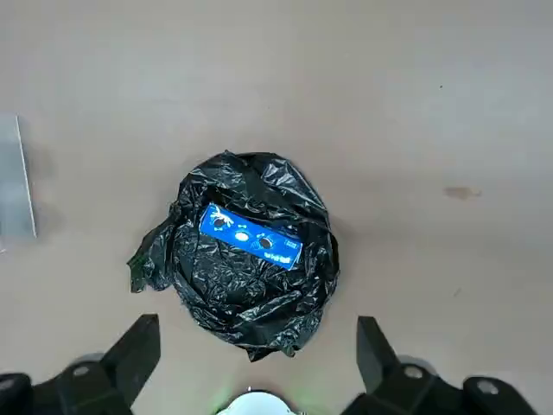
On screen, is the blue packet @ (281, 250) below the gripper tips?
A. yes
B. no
B. no
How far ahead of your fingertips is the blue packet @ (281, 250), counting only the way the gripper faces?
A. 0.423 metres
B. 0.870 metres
A. 0.423 metres
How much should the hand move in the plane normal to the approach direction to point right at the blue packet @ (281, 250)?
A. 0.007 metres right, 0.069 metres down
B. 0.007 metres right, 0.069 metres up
A. 0.007 metres right, 0.069 metres down
